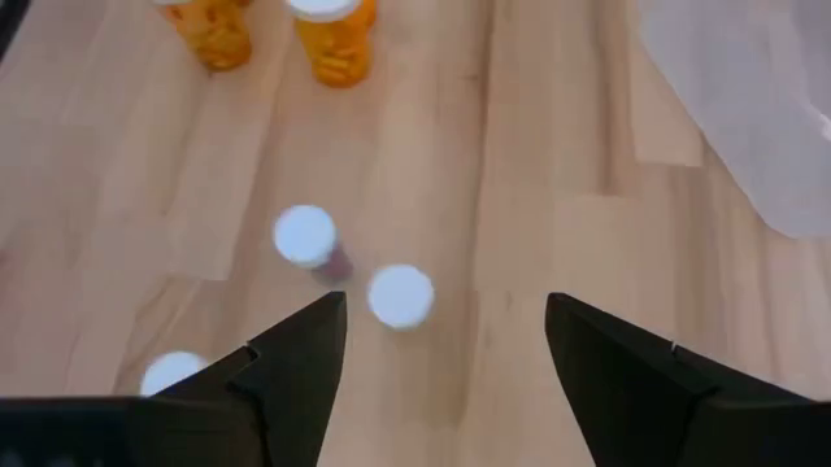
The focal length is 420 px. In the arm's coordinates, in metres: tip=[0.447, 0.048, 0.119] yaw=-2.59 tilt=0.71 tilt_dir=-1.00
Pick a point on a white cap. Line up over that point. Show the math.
White cap: pixel (399, 292)
Going straight down, the gripper lands at: (436, 350)
Offset right in the image ≈ -0.017 m
Offset up in the image ≈ 0.018 m
Image right, in the arm's axes = (cos(yaw), sin(yaw)) = (cos(-2.59), sin(-2.59)) = (-0.852, -0.524)
Image up, in the arm's axes = (-sin(yaw), cos(yaw)) = (0.524, -0.852)
Move = offset right * image right + offset up * image up = -0.017 * (-0.852, -0.524) + 0.018 * (0.524, -0.852) = (0.024, -0.006) m
New position = tip + move = (0.447, 0.048) + (0.024, -0.006) = (0.471, 0.042) m
Length of the move = sqrt(0.024^2 + (-0.006)^2) = 0.025 m
Lined up before moving (within 0.02 m)? 0.025 >= 0.02, so no
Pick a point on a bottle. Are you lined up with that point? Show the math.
Bottle: pixel (209, 21)
Going straight down, the gripper lands at: (436, 350)
Offset right in the image ≈ -0.132 m
Offset up in the image ≈ 0.183 m
Image right, in the arm's axes = (cos(yaw), sin(yaw)) = (cos(-2.59), sin(-2.59)) = (-0.852, -0.524)
Image up, in the arm's axes = (-sin(yaw), cos(yaw)) = (0.524, -0.852)
Move = offset right * image right + offset up * image up = -0.132 * (-0.852, -0.524) + 0.183 * (0.524, -0.852) = (0.208, -0.087) m
New position = tip + move = (0.447, 0.048) + (0.208, -0.087) = (0.655, -0.039) m
Length of the move = sqrt(0.208^2 + (-0.087)^2) = 0.225 m
Lined up (within 0.02 m)? 0.225 >= 0.02, so no
